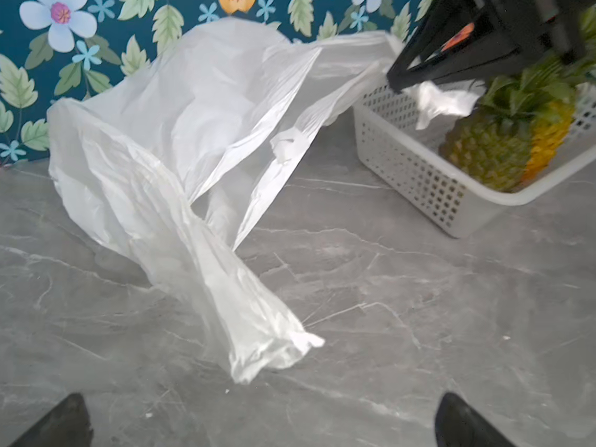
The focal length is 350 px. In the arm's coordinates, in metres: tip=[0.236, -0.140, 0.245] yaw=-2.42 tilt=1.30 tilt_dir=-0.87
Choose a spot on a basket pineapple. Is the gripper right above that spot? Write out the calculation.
Basket pineapple: pixel (505, 141)
Going straight down, the gripper lands: below the image
Error right in the image ≈ 0.276 m
Error up in the image ≈ 0.305 m
Image right, in the arm's axes = (cos(yaw), sin(yaw)) = (cos(-2.42), sin(-2.42)) = (-0.751, -0.661)
Image up, in the arm's axes = (-sin(yaw), cos(yaw)) = (0.661, -0.751)
Move = error right × image right + error up × image up = 0.276 × (-0.751, -0.661) + 0.305 × (0.661, -0.751) = (-0.006, -0.411) m
Target = tip + move = (0.236, -0.140) + (-0.006, -0.411) = (0.230, -0.551) m
Distance to move = √((-0.006)² + (-0.411)²) = 0.411 m
Lined up (within 0.02 m)? 0.411 ≥ 0.02, so no
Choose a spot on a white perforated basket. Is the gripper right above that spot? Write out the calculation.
White perforated basket: pixel (397, 150)
Going straight down, the gripper lands: below the image
Error right in the image ≈ 0.168 m
Error up in the image ≈ 0.330 m
Image right, in the arm's axes = (cos(yaw), sin(yaw)) = (cos(-2.42), sin(-2.42)) = (-0.751, -0.661)
Image up, in the arm's axes = (-sin(yaw), cos(yaw)) = (0.661, -0.751)
Move = error right × image right + error up × image up = 0.168 × (-0.751, -0.661) + 0.330 × (0.661, -0.751) = (0.092, -0.359) m
Target = tip + move = (0.236, -0.140) + (0.092, -0.359) = (0.328, -0.499) m
Distance to move = √(0.092² + (-0.359)²) = 0.371 m
Lined up (within 0.02 m)? 0.371 ≥ 0.02, so no
